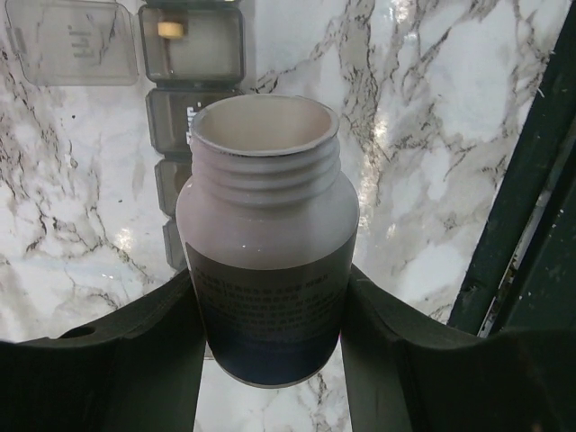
the white pill bottle tip-to-tip length: 9.0cm
the white pill bottle width (real): 4.5cm
sensor-to-white pill bottle distance: 7.8cm
